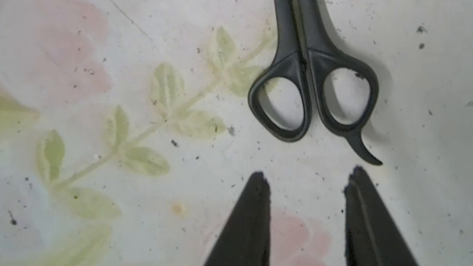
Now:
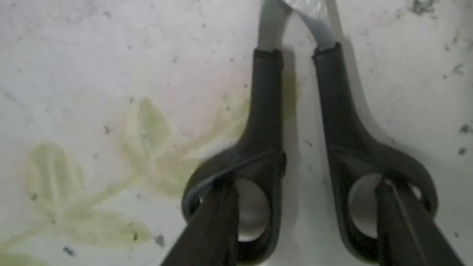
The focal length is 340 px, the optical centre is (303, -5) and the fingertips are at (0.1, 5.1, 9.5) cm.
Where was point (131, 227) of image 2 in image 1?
[213, 121]
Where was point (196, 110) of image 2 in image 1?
[250, 32]
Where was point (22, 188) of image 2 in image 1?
[148, 96]
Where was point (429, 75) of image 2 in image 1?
out of view
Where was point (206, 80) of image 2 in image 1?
[255, 11]
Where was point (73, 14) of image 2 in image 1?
out of view
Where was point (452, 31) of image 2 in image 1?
out of view
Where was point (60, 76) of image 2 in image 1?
[173, 17]
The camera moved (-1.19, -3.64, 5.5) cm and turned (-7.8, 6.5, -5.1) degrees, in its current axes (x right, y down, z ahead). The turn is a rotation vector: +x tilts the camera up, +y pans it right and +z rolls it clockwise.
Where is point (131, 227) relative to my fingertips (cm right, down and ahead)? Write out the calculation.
In image 1: (213, 121)
Lens distortion: small
With the camera's turn undone = (213, 121) rotated by (7.8, -6.5, 5.1) degrees = (166, 64)
Disparity in y = 64 - 227 = -163 px
Pixels from centre = 64 - (-5) = 69 px
Depth = (focal length × move down - pixels from centre × move ahead) / disparity = (340 × (-3.64) - 69 × 5.5) / (-163) = (-1237.6 - 379.5) / (-163) = -1617.1 / (-163) = 9.9 cm
Right of the camera ≈ -5.1 cm
Down from the camera ≈ 6.4 cm
Offset = (right, down, depth) - fingertips = (-5.1, 6.4, 9.9) - (0.1, 5.1, 9.5) = (-5.2, 1.3, 0.4) cm
Between the fingers? no
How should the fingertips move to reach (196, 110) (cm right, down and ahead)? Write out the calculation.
In image 1: (250, 32)
Lens distortion: small
With the camera's turn undone = (250, 32) rotated by (7.8, -6.5, 5.1) degrees = (209, -21)
Disparity in y = -21 - 110 = -131 px
Pixels from centre = -21 - (-5) = -16 px
Depth = (focal length × move down - pixels from centre × move ahead) / disparity = (340 × (-3.64) - (-16) × 5.5) / (-131) = (-1237.6 - (-88)) / (-131) = -1149.6 / (-131) = 8.8 cm
Right of the camera ≈ -2.8 cm
Down from the camera ≈ 2.8 cm
Offset = (right, down, depth) - fingertips = (-2.8, 2.8, 8.8) - (0.1, 5.1, 9.5) = (-2.9, -2.3, -0.7) cm
Between the fingers? no
